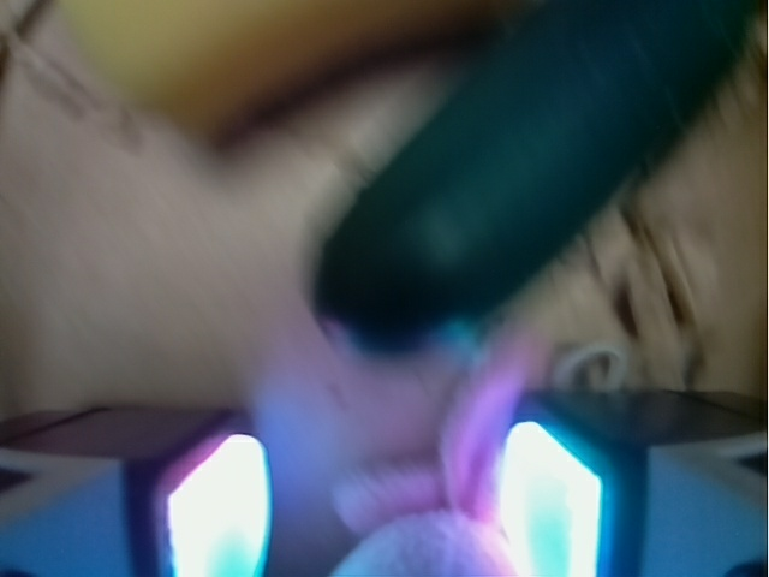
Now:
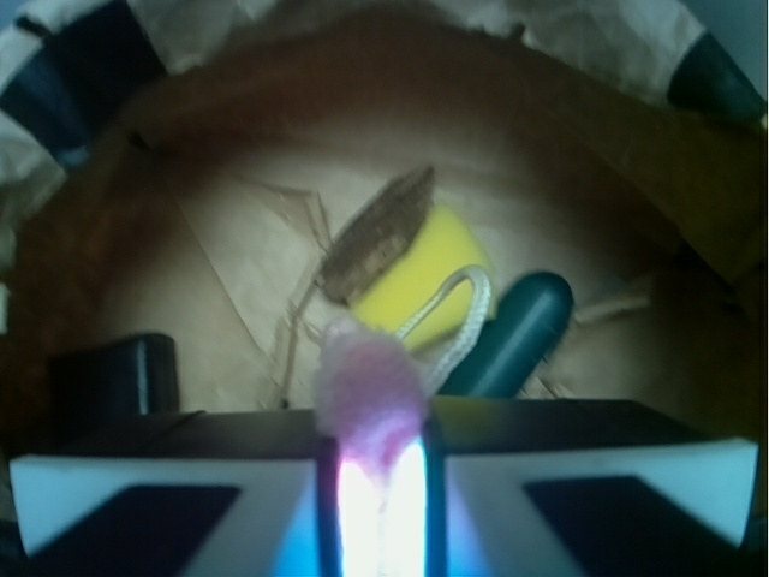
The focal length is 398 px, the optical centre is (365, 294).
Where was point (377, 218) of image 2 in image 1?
out of view
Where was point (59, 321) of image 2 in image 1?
out of view
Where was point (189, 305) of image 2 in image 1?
out of view
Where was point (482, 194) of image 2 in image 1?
out of view
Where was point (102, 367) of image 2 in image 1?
out of view
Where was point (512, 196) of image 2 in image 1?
out of view
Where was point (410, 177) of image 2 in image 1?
out of view
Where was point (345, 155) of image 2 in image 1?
out of view
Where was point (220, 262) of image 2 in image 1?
out of view
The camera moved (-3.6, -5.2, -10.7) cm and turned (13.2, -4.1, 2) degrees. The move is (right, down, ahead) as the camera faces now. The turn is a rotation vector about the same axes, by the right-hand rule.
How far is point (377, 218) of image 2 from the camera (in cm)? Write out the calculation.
In image 1: out of view, so can't triangulate
Depth ≈ 15.7 cm
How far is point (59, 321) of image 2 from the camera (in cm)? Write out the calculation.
In image 1: out of view, so can't triangulate
Depth ≈ 16.5 cm
